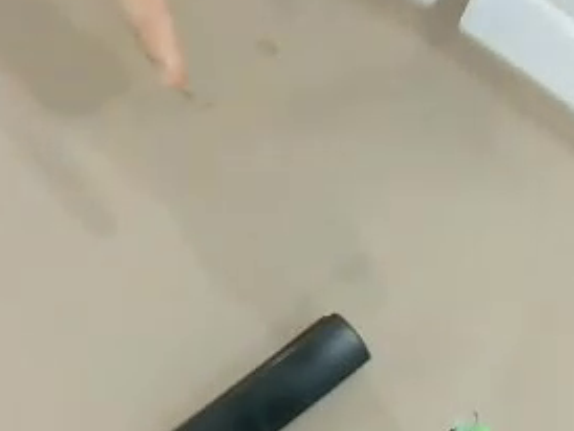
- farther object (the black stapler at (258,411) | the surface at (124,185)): surface at (124,185)
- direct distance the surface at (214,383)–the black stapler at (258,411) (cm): 5.0
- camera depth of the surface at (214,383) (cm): 37.5
